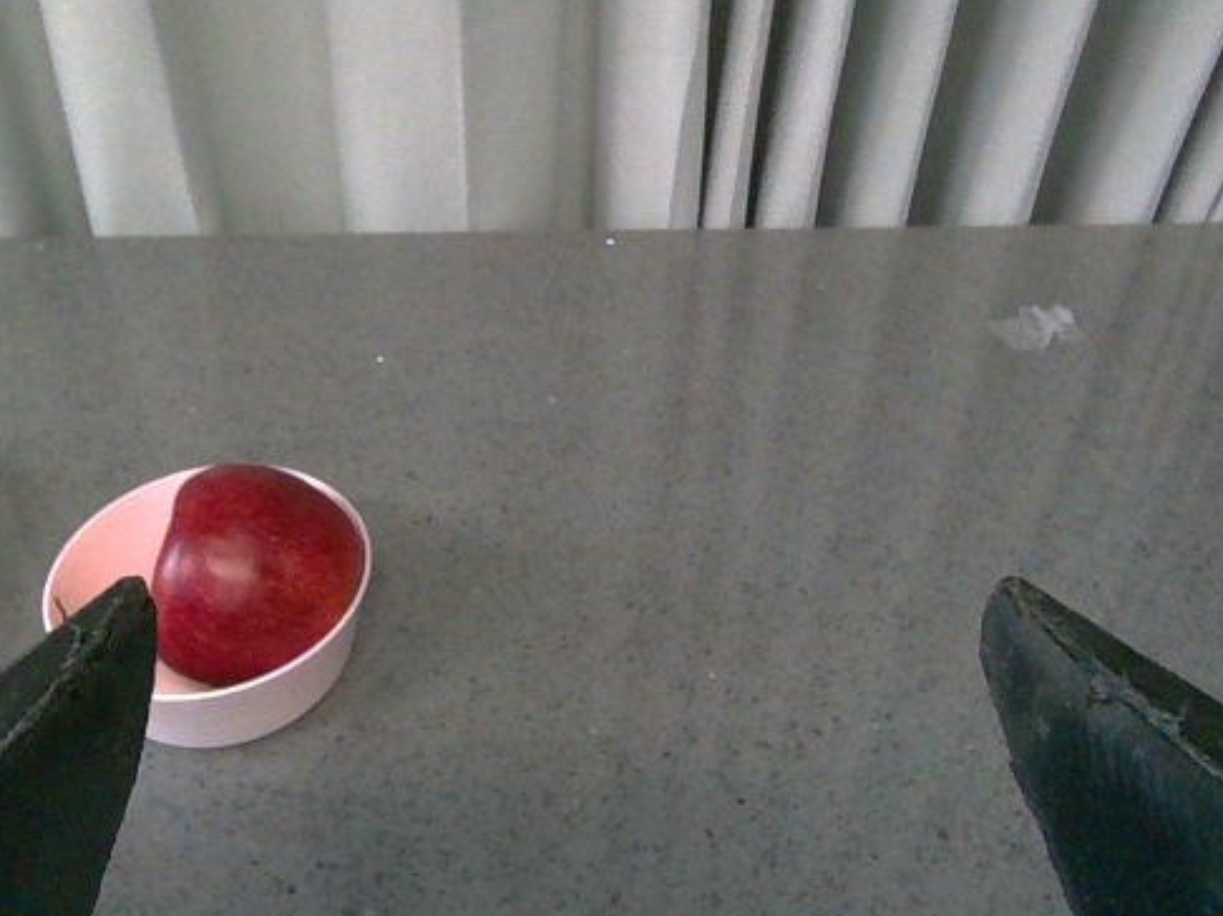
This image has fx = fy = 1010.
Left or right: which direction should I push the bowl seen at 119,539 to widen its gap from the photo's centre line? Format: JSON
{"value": "left"}

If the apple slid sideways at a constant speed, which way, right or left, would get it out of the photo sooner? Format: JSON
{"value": "left"}

